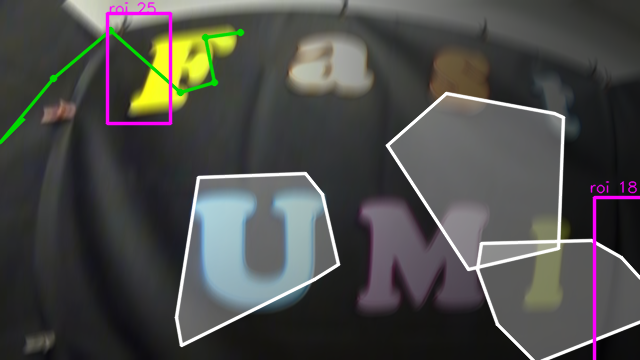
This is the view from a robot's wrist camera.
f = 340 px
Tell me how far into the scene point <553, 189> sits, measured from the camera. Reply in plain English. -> Estimated at 85.2 centimeters.
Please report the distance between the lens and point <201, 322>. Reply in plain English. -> Its depth is about 74.0 centimeters.
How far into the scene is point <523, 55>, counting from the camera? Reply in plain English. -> It's 99.1 centimeters away.
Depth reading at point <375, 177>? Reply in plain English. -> I'd estimate 84.7 centimeters.
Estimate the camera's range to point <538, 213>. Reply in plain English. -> It's roughly 83.1 centimeters from the lens.
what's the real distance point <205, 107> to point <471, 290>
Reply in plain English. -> Around 91.9 centimeters.
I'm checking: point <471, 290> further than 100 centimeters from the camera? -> no
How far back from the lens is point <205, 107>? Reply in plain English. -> It's 88.9 centimeters away.
